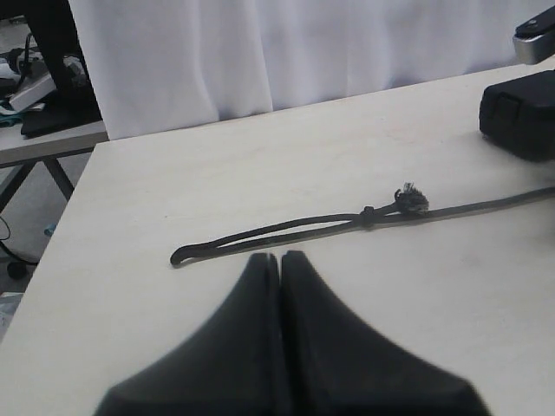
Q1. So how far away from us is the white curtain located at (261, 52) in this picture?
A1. approximately 24.6 inches

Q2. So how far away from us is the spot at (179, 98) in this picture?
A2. approximately 25.8 inches

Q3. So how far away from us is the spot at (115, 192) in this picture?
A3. approximately 21.5 inches

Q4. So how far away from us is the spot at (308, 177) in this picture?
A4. approximately 20.2 inches

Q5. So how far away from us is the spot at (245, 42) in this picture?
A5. approximately 24.2 inches

